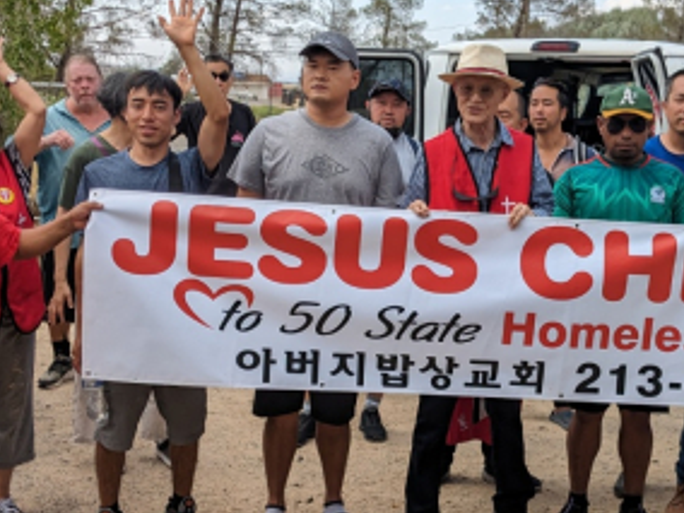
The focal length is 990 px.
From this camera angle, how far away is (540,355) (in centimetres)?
422

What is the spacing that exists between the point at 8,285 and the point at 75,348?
0.44m

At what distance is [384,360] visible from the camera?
4233 mm

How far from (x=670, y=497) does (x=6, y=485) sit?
10.7 ft

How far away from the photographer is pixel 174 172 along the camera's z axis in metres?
4.38

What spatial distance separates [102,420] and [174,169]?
1.10 metres

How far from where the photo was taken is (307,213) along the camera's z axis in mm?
4217

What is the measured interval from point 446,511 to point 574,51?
15.3 feet

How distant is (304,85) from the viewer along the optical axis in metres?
4.21

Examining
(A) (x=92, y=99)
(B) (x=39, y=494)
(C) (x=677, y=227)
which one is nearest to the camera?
(C) (x=677, y=227)

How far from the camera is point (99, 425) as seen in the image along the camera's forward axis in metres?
4.26

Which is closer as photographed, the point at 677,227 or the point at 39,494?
the point at 677,227

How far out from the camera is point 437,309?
13.8 feet

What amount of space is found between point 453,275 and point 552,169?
200 cm

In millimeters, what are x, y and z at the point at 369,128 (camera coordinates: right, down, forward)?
(130, -564, 4435)

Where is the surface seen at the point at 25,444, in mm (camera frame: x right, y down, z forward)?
(-1423, 859, 4665)

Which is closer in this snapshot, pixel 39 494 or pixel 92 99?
pixel 39 494

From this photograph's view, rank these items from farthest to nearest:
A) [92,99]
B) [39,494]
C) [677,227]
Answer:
1. [92,99]
2. [39,494]
3. [677,227]

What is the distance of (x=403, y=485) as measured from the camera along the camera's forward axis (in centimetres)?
524

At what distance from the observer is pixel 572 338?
4213mm

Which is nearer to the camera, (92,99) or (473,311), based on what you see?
(473,311)

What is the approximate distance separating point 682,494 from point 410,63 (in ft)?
16.3

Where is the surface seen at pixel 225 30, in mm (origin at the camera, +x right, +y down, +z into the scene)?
(-3512, -6955, 31598)
